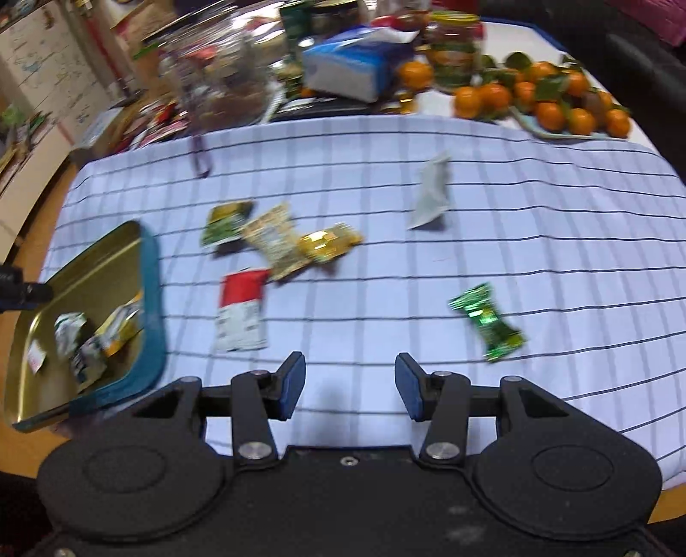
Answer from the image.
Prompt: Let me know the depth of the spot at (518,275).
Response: 237 mm

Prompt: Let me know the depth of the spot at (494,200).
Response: 279 mm

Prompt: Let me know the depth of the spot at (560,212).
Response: 260 mm

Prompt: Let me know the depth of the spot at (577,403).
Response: 177 mm

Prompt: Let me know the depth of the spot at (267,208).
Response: 319 mm

